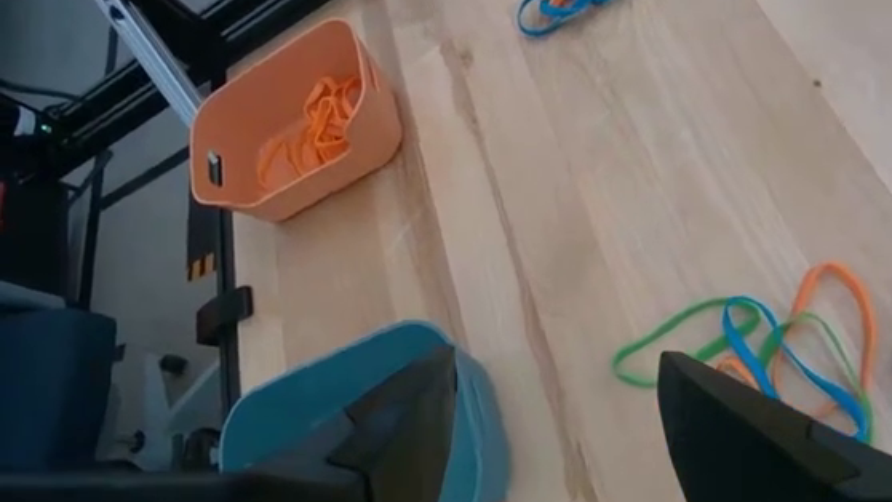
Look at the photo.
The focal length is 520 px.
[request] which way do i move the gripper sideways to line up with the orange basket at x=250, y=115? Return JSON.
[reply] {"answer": "left"}
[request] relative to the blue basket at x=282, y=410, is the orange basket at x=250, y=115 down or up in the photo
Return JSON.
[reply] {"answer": "up"}
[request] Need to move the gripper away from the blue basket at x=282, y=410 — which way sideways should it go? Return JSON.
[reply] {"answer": "right"}
